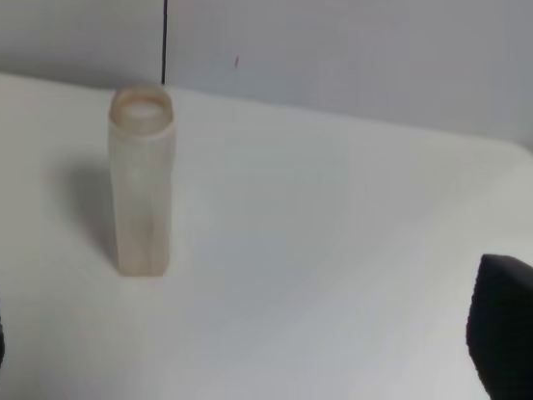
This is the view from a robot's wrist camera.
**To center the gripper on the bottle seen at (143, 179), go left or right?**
left

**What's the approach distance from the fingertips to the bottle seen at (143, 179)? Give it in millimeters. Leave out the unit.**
234

